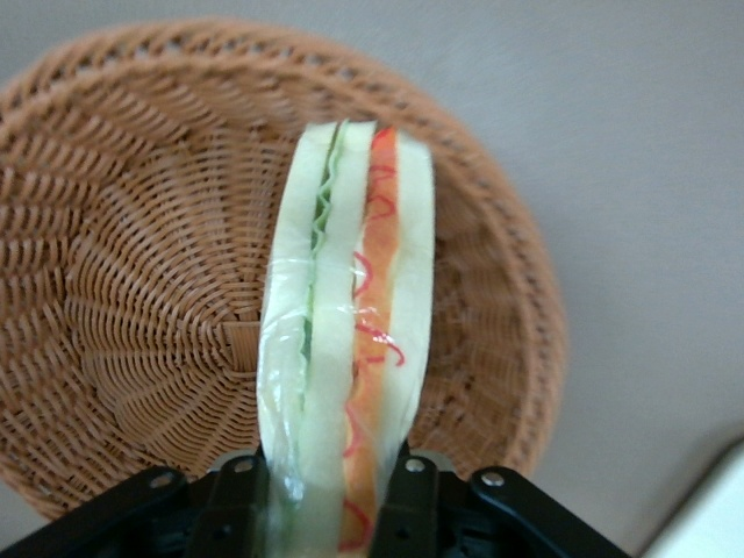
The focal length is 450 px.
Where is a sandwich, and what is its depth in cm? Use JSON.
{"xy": [350, 350], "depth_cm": 12.9}
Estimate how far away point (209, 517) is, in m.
0.09
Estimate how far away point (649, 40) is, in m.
0.20
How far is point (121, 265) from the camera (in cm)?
23.5
